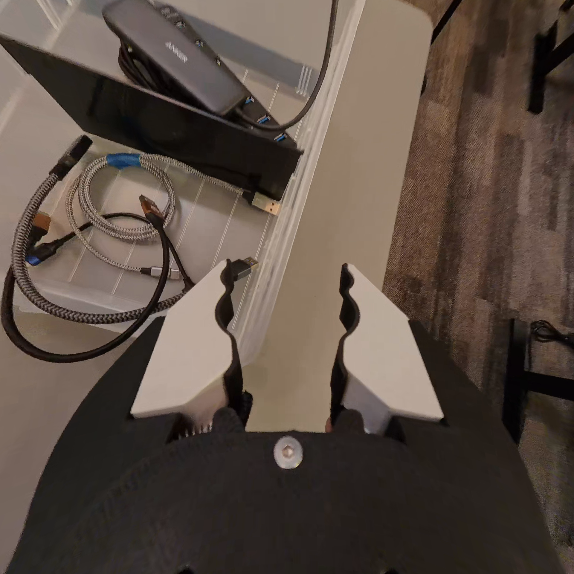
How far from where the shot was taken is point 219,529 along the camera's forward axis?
40mm

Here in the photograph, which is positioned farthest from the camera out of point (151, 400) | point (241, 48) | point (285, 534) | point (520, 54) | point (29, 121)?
point (520, 54)

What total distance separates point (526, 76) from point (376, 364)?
2375 millimetres

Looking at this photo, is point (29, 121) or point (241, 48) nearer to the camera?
point (29, 121)

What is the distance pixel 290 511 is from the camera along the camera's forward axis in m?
0.042

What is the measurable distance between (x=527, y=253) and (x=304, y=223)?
63.66 inches

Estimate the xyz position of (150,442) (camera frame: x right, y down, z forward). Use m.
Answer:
(-0.031, 0.035, 0.054)

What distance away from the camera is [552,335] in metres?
1.195

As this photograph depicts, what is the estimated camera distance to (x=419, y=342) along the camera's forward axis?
8.1 centimetres

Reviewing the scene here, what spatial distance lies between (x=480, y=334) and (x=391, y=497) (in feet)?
4.711

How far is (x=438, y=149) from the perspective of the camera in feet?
4.160

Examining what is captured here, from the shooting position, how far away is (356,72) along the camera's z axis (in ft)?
0.906

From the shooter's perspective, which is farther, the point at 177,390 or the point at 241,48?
the point at 241,48

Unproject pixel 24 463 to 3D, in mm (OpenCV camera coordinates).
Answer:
(-192, 129, 176)

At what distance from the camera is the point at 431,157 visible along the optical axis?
4.104 ft

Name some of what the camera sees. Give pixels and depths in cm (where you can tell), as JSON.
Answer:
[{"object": "clear plastic bin", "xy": [279, 236]}, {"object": "dark grey hub", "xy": [174, 59], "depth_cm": 19.3}, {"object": "grey table", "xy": [341, 217], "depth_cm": 24.7}, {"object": "black divider", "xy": [174, 130], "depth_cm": 18.0}]

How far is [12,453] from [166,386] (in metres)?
0.221

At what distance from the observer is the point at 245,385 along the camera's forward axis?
209mm
